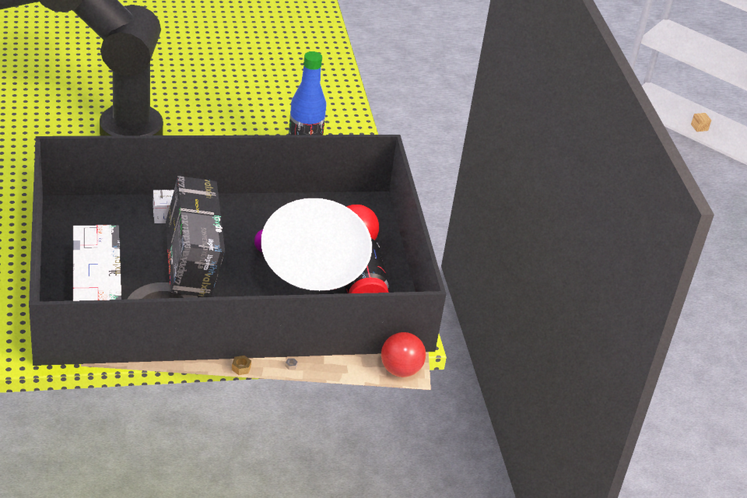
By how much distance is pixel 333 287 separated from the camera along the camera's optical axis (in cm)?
212.7

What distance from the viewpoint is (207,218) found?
2.144m

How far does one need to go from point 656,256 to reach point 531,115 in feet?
2.151

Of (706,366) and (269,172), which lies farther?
(706,366)

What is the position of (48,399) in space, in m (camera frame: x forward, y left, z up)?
(3.027, 0.701, -0.325)

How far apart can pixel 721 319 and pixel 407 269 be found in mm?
1439

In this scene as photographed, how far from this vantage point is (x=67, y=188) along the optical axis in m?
2.326

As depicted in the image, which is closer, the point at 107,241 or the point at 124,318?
the point at 124,318

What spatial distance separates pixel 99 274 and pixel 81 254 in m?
0.054

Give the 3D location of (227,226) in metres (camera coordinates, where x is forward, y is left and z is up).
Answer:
(2.320, 0.241, 0.038)

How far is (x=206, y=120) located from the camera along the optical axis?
100.22 inches

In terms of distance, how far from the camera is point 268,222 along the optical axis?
85.78 inches

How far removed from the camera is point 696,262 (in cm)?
209.2

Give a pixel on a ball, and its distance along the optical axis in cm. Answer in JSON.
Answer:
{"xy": [403, 354], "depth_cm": 205.5}

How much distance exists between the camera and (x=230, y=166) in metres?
2.349

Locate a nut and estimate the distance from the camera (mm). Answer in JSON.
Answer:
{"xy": [241, 362], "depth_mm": 2080}

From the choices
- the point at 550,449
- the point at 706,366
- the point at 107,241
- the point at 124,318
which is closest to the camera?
the point at 124,318

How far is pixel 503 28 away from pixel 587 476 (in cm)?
97.0

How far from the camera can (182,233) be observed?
210.2 cm
